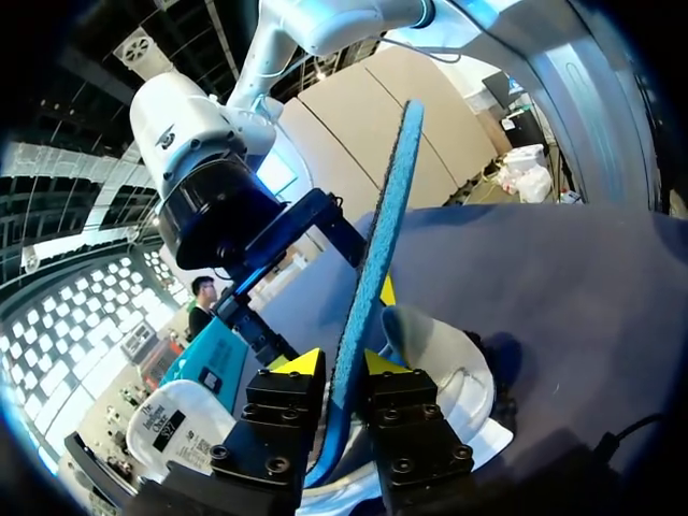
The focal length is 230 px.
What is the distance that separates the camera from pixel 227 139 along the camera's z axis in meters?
0.155

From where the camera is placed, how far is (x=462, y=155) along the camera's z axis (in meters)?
2.120

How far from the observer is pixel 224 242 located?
0.119 meters

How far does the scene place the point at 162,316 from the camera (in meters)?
4.131

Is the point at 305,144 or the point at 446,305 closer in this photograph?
the point at 446,305

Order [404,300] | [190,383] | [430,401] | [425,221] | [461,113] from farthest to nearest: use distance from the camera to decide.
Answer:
[461,113], [425,221], [404,300], [190,383], [430,401]

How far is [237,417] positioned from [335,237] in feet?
1.365

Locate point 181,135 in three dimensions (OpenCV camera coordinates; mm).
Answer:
(-130, -103, 127)

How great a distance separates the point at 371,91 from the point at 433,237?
86.76 inches

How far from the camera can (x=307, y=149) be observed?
189.4cm

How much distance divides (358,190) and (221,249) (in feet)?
6.820

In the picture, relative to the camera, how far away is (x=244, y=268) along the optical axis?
0.533ft

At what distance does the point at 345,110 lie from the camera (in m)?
1.833

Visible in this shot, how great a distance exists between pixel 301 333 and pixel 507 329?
0.399m

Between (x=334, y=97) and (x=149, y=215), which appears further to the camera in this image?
(x=149, y=215)

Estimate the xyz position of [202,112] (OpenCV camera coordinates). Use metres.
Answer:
(-0.126, -0.136, 0.142)

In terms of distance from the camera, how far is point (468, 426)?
82 mm

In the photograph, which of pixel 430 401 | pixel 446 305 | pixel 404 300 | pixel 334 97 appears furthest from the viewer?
pixel 334 97

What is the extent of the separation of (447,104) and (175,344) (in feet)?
15.079

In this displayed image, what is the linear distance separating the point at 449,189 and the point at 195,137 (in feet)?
8.437

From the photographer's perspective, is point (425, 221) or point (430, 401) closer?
point (430, 401)

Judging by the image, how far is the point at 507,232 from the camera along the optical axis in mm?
250

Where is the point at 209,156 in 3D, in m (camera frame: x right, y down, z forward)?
(-0.106, -0.085, 0.144)
